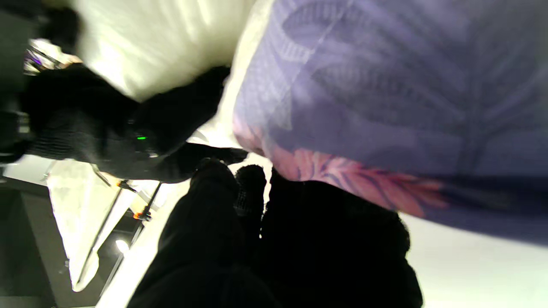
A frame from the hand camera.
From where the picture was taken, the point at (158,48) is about 10.3 cm away.
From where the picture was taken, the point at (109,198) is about 129.4 cm away.
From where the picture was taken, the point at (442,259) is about 35.3 cm away.
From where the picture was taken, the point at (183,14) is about 9.8 cm away.
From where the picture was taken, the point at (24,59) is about 8.2 cm away.
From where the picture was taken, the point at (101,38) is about 9.6 cm away.
